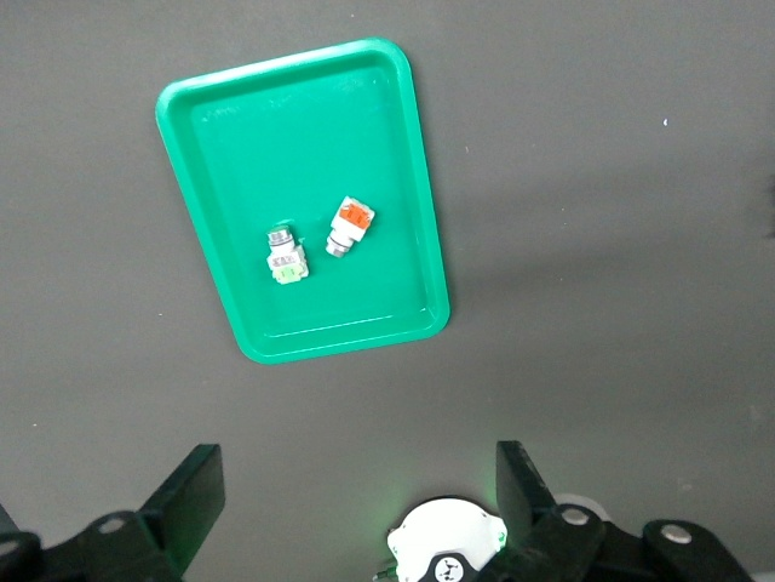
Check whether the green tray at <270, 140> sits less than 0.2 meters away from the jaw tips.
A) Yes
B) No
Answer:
B
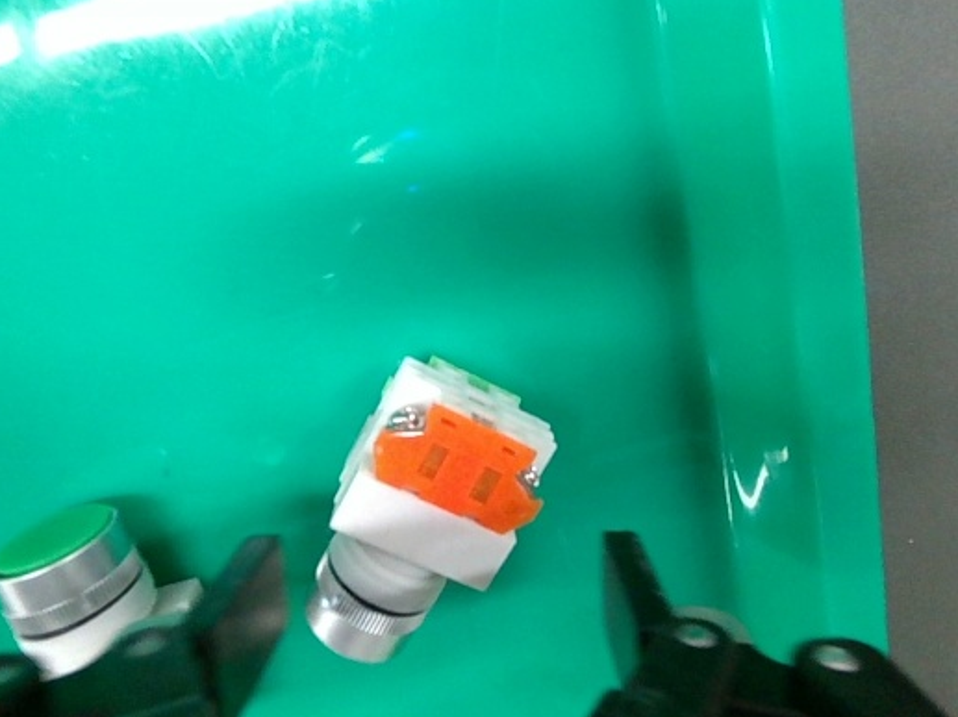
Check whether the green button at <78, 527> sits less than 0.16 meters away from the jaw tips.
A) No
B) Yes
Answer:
B
